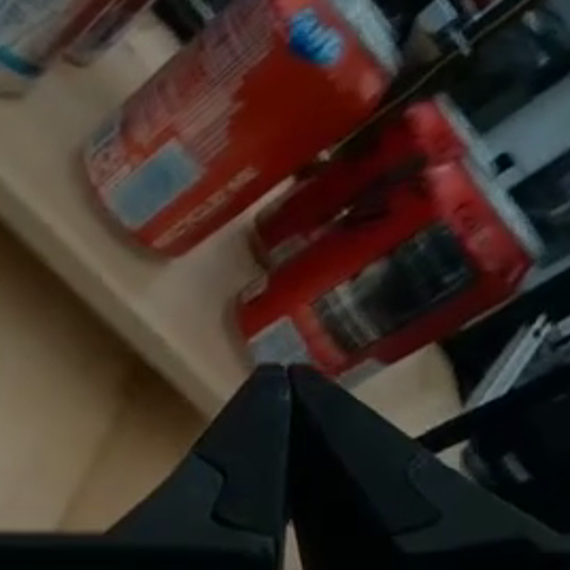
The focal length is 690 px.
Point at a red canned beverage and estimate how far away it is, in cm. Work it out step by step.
Location: (275, 81)
Endpoints: (188, 47), (294, 169)
Size in the image = sqrt((294 - 188)^2 + (169 - 47)^2) = 162 px
Actual size: about 6.0 cm
Depth = focal length * actual size / size in the image = 690 * 6.0 / 162 = 25.6 cm
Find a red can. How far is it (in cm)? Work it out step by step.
Location: (303, 215)
Endpoints: (251, 241), (452, 121)
Size in the image = sqrt((452 - 251)^2 + (241 - 121)^2) = 234 px
Actual size: about 12.2 cm
Depth = focal length * actual size / size in the image = 690 * 12.2 / 234 = 36.0 cm
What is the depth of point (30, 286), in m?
0.30
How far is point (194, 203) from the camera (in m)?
0.27
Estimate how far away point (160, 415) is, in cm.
32.1
